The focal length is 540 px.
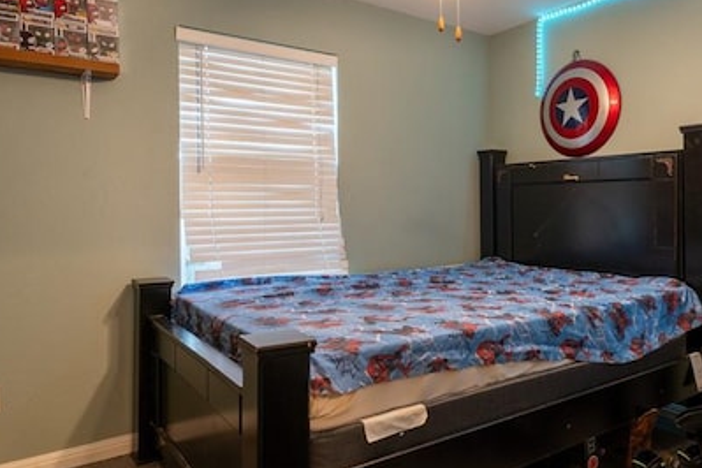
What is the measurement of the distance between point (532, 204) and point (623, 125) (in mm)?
756

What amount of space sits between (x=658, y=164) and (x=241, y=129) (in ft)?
7.36

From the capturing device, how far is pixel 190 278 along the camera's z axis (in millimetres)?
2937

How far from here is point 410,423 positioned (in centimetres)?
165

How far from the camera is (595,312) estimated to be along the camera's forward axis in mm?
2093

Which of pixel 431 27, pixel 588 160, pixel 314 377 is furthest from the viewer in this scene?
pixel 431 27

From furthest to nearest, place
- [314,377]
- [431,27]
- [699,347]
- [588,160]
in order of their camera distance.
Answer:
[431,27], [588,160], [699,347], [314,377]

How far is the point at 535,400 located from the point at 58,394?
206 centimetres

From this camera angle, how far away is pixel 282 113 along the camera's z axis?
10.2 ft

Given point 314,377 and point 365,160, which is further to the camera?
point 365,160

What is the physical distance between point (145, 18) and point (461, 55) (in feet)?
6.79

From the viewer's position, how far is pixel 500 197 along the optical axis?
3670 millimetres

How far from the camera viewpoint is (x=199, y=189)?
2911 mm

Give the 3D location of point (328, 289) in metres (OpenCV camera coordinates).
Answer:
(-0.10, 0.27, 2.80)

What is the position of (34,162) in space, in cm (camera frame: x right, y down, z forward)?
(-134, -32, 257)

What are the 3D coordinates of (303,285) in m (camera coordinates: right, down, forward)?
(-0.23, 0.26, 2.91)

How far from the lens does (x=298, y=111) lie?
3157 mm

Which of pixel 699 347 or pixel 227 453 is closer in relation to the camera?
pixel 227 453

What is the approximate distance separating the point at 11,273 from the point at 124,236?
1.44ft

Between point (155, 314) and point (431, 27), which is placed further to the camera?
point (431, 27)

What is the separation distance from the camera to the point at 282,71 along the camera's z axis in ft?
10.2

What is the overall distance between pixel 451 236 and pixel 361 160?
0.89m

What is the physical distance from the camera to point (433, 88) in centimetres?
366
